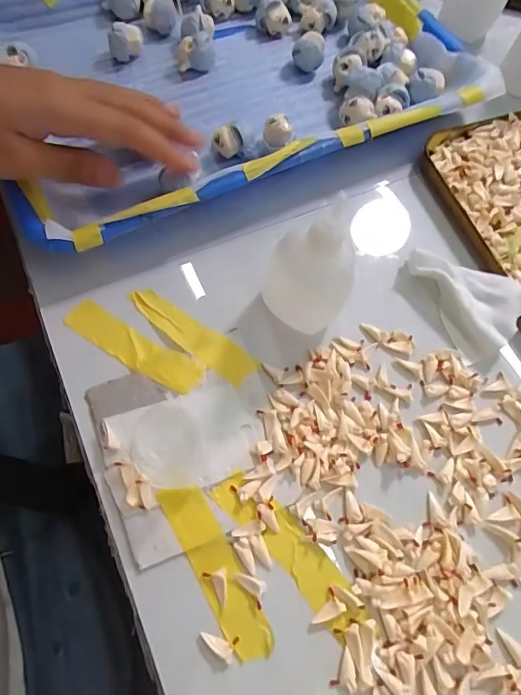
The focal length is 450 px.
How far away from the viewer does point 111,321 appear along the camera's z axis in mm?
255

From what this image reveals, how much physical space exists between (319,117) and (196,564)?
29.8 cm

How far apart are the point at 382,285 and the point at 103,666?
374 mm

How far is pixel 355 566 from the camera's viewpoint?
0.221m

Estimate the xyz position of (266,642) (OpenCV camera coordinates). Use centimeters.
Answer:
(0.2, 13.0, 20.6)

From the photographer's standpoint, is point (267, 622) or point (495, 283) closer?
point (267, 622)

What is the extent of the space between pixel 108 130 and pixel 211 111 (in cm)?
11.4

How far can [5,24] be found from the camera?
33.2 cm

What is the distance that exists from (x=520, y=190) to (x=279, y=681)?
0.313m

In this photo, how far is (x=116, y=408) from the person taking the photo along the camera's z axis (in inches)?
9.15

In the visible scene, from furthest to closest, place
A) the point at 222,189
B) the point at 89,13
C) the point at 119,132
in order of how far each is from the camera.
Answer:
the point at 89,13 → the point at 222,189 → the point at 119,132

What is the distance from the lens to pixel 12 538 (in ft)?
1.058

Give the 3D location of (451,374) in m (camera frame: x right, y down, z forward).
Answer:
(0.104, 0.014, 0.262)

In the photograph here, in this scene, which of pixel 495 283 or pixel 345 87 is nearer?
pixel 495 283

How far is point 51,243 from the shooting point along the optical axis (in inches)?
9.31

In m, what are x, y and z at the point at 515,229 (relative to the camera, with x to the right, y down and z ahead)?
(0.164, -0.077, 0.307)

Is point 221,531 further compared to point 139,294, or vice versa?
point 139,294

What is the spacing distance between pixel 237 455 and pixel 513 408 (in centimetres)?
15.1

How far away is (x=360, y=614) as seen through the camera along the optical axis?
8.42 inches

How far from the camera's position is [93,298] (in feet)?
0.847

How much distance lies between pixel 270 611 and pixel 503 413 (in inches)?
6.28

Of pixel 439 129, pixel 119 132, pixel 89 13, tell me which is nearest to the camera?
pixel 119 132

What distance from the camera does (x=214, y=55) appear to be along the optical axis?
1.033 ft
